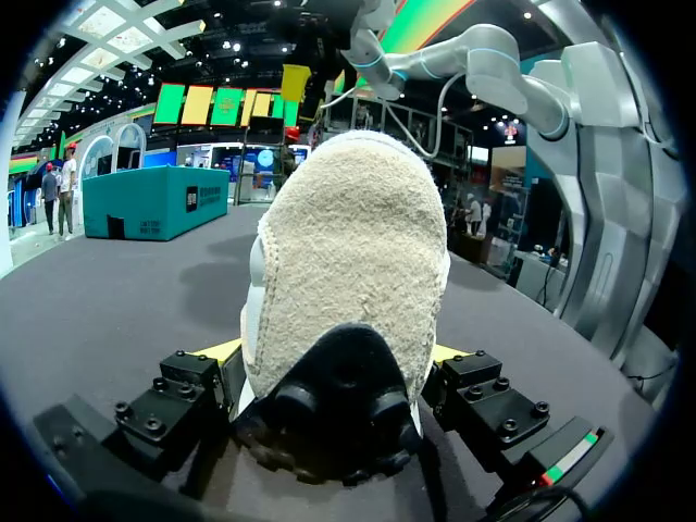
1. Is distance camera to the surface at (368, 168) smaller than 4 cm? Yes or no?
No.
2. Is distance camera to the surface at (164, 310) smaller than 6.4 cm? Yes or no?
No.
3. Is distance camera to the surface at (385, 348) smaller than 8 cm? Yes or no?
Yes.
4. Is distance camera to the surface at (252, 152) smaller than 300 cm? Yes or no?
No.
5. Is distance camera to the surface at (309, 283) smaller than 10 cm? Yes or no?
Yes.
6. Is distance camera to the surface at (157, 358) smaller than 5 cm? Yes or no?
No.
